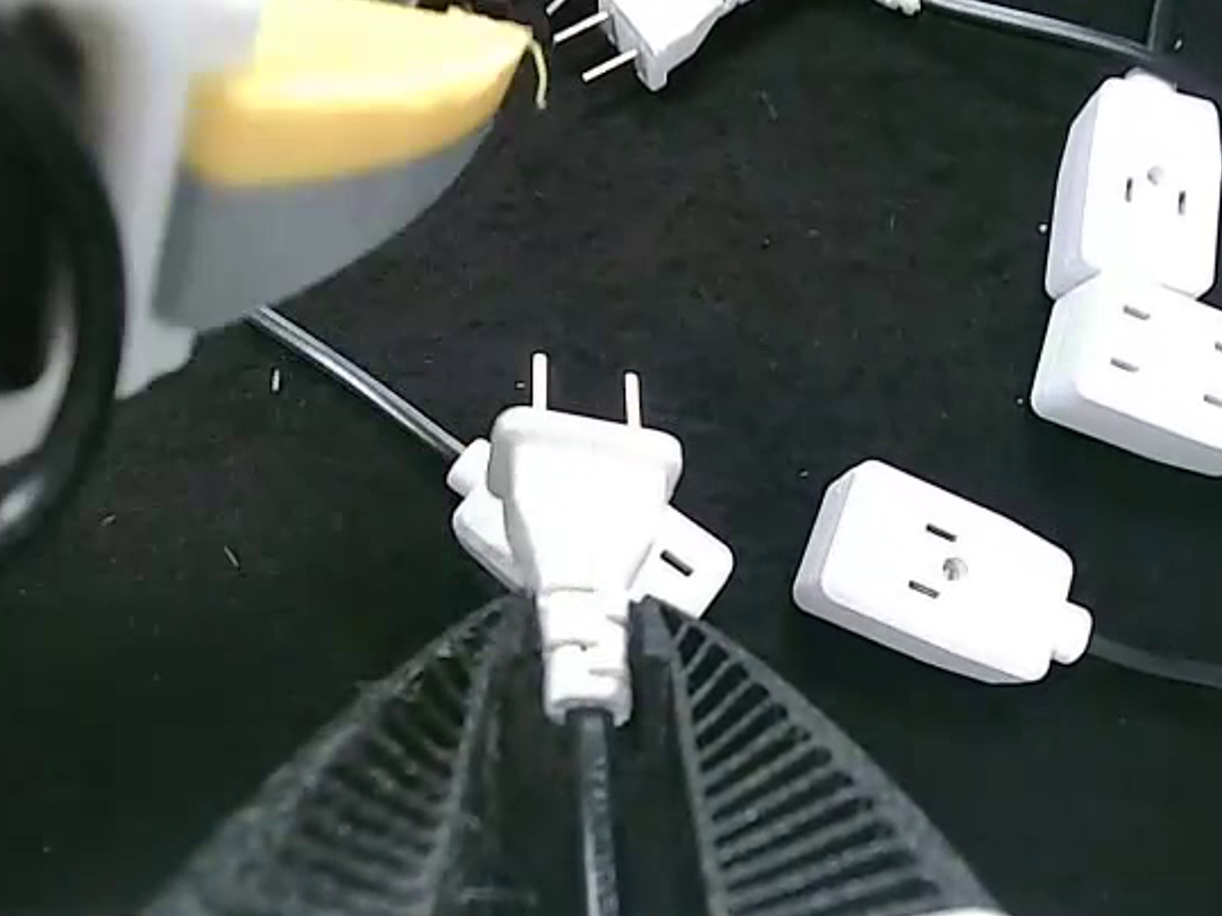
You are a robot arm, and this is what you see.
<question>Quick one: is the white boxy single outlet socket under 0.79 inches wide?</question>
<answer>No.</answer>
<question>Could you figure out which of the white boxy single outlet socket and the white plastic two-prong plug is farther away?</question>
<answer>The white boxy single outlet socket.</answer>
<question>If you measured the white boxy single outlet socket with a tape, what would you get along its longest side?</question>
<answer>2.3 inches.</answer>
